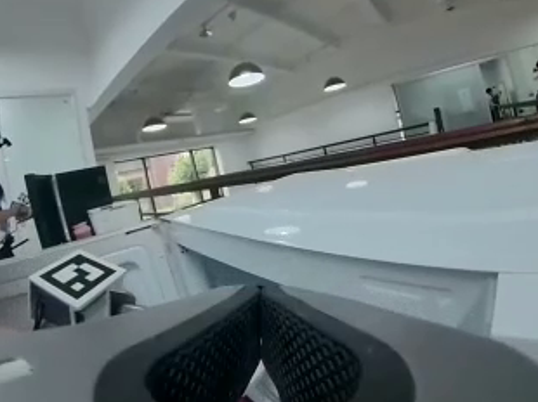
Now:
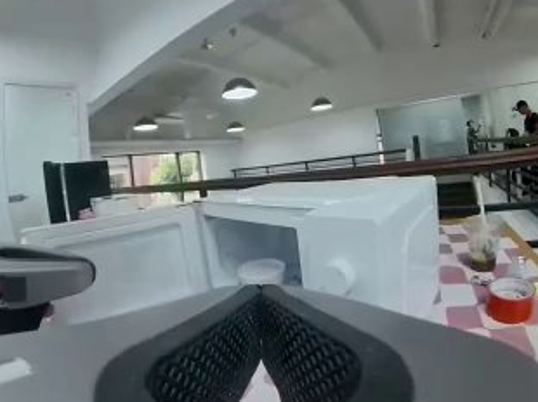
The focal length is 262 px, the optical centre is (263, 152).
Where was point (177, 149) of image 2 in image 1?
[191, 147]
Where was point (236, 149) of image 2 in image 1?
[251, 141]
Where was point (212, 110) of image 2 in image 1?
[221, 102]
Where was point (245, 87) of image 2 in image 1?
[251, 72]
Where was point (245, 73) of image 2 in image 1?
[250, 58]
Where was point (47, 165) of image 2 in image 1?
[31, 178]
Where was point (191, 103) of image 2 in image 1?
[199, 97]
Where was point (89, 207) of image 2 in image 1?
[86, 220]
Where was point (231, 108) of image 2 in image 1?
[241, 98]
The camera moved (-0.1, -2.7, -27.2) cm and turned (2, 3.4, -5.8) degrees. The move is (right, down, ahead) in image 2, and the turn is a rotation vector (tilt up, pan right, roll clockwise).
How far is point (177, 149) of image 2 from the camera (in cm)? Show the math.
Same point in image 1: (191, 147)
Lens distortion: small
Without the rotation = (191, 147) rotated by (-2, -3.4, 5.8) degrees = (174, 148)
Parallax in x = 174 - 177 = -3 px, too small to triangulate
Estimated depth ≈ 537.0 cm
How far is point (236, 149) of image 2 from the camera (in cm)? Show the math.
Same point in image 1: (251, 141)
Lens distortion: small
Without the rotation = (251, 141) rotated by (-2, -3.4, 5.8) degrees = (236, 148)
Parallax in y = 148 - 149 = -1 px, too small to triangulate
Estimated depth ≈ 559.9 cm
